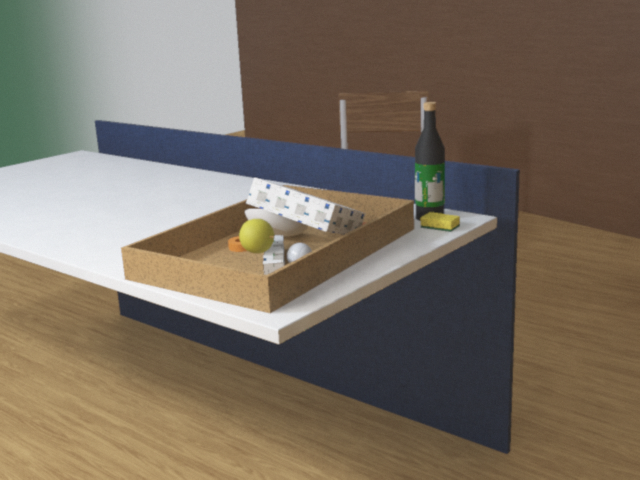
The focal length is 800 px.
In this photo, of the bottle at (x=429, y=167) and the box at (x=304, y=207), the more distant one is the bottle.
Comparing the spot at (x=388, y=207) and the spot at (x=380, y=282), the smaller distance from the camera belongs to the spot at (x=380, y=282).
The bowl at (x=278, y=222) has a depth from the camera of one hundred eighty-eight centimetres.
